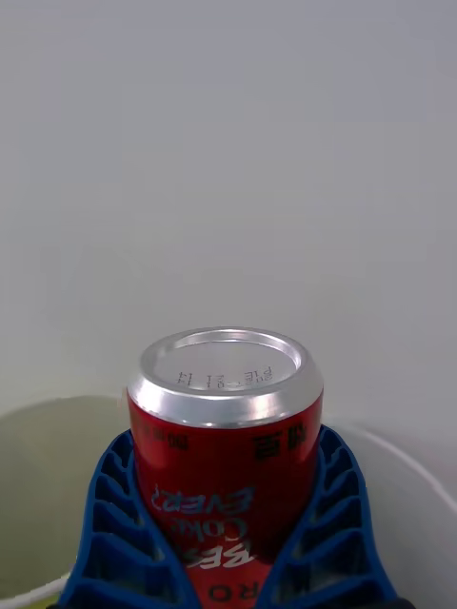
| the surface at [245, 159] camera depth | 0.267 m. |
| the surface at [50, 147] depth from viewpoint | 0.308 m. |
| camera range to the surface at [62, 197] | 0.316 m. |
| distance to the surface at [53, 316] minus distance to the surface at [426, 457] | 0.053 m. |
| estimated 3D distance, the surface at [50, 147] to the surface at [208, 152] | 0.140 m. |
| the surface at [119, 20] depth from viewpoint | 0.273 m. |
| the surface at [208, 152] distance from lens | 0.272 m. |
